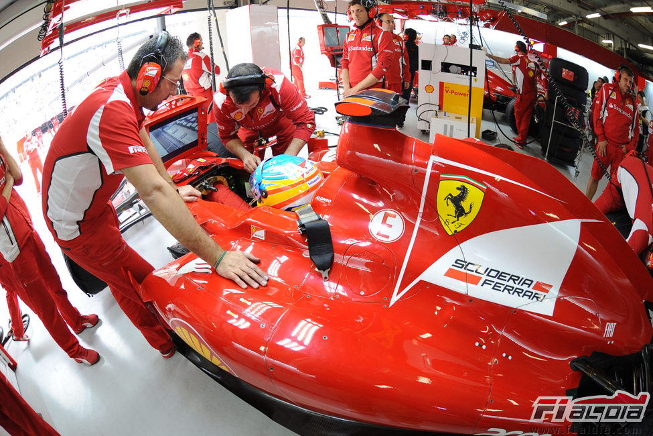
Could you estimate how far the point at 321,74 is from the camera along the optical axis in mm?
10227

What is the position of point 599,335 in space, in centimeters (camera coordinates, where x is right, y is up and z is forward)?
(103, -44, 155)

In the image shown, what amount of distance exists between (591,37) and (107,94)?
2564 mm

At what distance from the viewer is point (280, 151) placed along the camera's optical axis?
12.0 feet

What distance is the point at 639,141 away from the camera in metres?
2.45

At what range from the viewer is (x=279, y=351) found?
64.3 inches

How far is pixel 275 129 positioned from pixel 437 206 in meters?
2.16

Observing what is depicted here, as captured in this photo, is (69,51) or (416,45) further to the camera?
(416,45)

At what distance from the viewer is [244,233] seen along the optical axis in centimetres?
221

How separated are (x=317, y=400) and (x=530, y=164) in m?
1.30

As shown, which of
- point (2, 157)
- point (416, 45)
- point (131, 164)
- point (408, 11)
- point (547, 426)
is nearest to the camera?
point (547, 426)

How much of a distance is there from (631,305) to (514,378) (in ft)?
1.81

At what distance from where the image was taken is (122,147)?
5.74 feet

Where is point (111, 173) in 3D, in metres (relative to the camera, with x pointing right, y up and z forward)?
(-0.95, 0.20, 1.82)

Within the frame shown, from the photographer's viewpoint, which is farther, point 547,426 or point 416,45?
point 416,45

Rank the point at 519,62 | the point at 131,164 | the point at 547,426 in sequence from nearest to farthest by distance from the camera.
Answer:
the point at 547,426, the point at 131,164, the point at 519,62

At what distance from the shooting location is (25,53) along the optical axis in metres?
2.72

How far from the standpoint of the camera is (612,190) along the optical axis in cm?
260

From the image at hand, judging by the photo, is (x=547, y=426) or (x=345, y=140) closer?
(x=547, y=426)

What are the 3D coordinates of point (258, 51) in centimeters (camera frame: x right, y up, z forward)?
(-93, 225, 554)

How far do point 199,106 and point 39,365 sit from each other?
2.09m

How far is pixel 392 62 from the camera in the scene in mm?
4527

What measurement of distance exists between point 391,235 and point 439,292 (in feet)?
1.07
